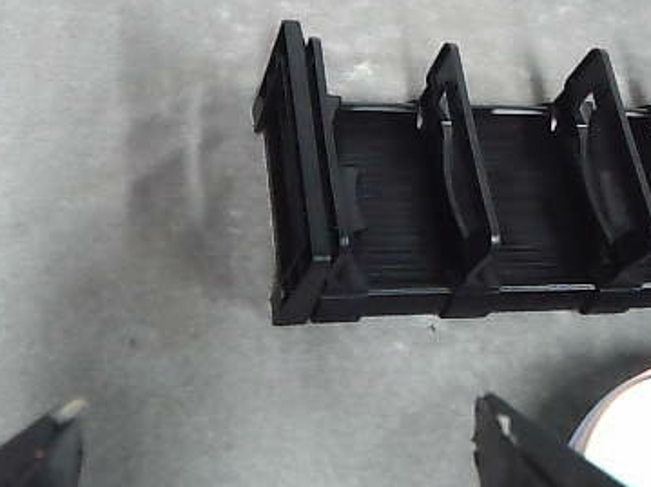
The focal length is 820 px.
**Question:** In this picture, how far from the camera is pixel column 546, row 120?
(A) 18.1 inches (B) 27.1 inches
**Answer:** A

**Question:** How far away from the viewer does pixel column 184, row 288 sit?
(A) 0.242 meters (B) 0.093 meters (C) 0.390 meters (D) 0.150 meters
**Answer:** C

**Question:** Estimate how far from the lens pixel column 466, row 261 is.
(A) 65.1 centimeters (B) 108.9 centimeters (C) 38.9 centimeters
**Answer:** C

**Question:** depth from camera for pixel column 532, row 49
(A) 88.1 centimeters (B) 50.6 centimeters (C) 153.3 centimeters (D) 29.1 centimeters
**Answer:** B

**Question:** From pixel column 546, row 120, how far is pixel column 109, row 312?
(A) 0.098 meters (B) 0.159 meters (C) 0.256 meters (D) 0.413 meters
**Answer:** C

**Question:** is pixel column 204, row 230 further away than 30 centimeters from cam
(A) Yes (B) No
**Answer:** A

